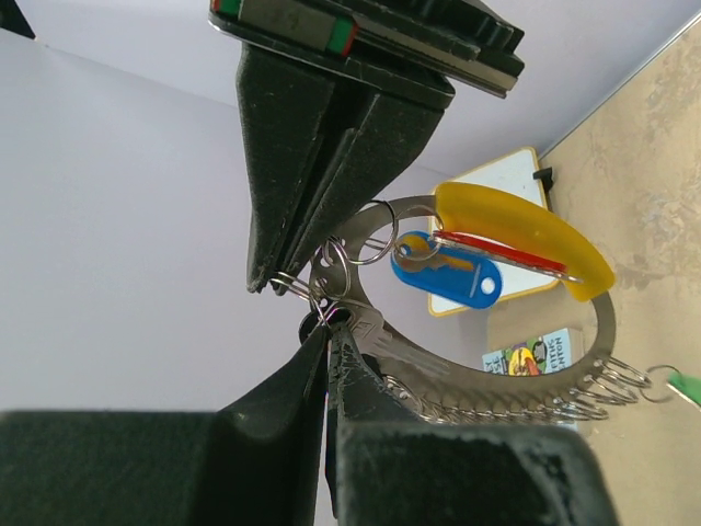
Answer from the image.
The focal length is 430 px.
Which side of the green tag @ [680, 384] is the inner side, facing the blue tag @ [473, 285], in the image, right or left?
left
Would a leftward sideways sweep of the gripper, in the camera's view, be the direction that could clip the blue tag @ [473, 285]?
no
